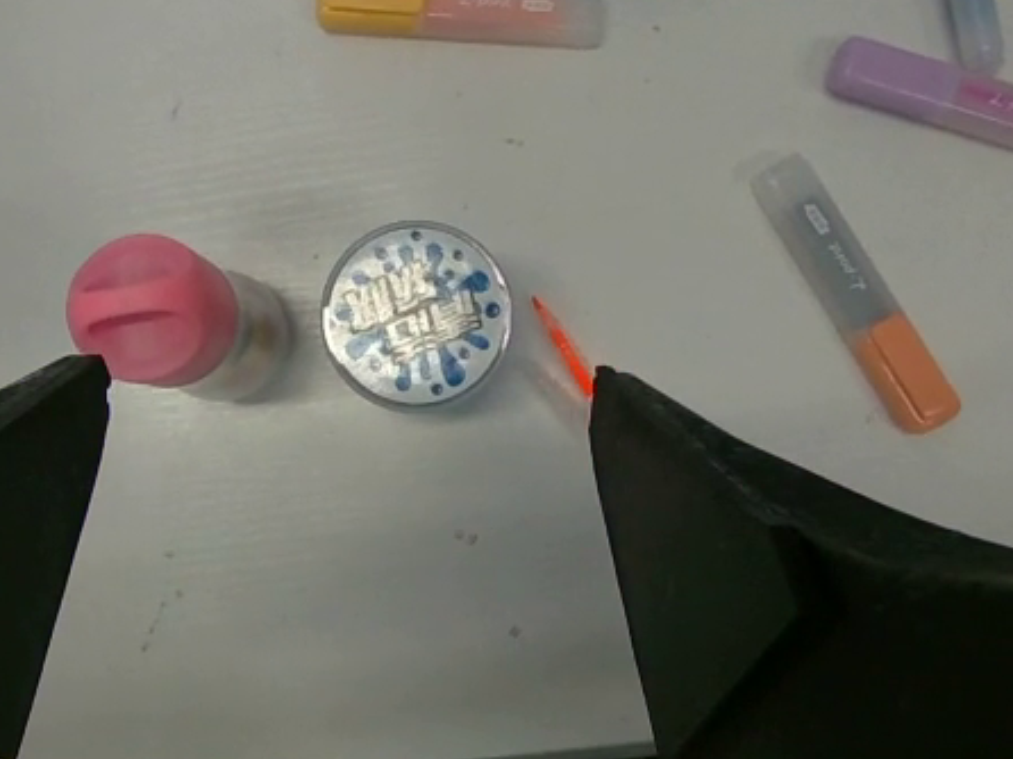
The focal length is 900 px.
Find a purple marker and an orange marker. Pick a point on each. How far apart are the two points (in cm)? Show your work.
Purple marker: pixel (916, 87), depth ~ 34.7 cm
Orange marker: pixel (921, 401), depth ~ 33.3 cm
Difference across the image ~ 12.1 cm
Depth difference = 34.7 - 33.3 = 1.4 cm
Straight-line distance = sqrt(difference across the image**2 + depth difference**2) = sqrt(12.1**2 + 1.4**2) = 12.2 cm
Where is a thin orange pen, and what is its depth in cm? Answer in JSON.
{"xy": [568, 353], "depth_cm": 35.1}
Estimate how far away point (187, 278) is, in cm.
23.9
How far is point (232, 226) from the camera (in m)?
0.370
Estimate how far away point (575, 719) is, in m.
0.338
